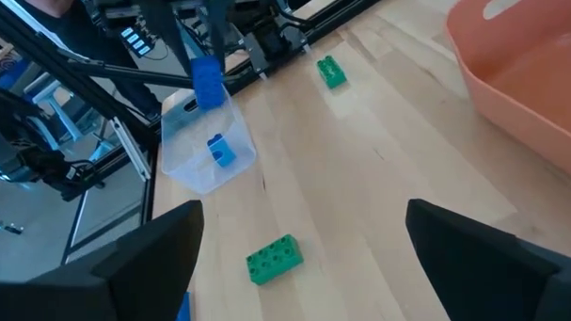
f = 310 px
The camera's distance to the spot at pixel (501, 208) is greater than its distance to the spot at pixel (151, 264) by 22.3 cm.
The distance from the spot at pixel (151, 264) to the spot at pixel (501, 208) is 32.6 cm.
The camera depth at the spot at pixel (36, 225) is 262.1 cm.
A string stretched from the spot at pixel (133, 139) to the spot at pixel (111, 220) would measure 172.0 cm.
The distance from the camera to the spot at pixel (276, 221) is 41.0 cm.
Looking at the spot at pixel (133, 139) and the spot at pixel (54, 103), the camera sits closer to the spot at pixel (133, 139).
The distance from the camera to the spot at pixel (111, 220) is 206.7 cm.
A string stretched from the spot at pixel (54, 103) to the spot at pixel (276, 221) would measure 248.5 cm.
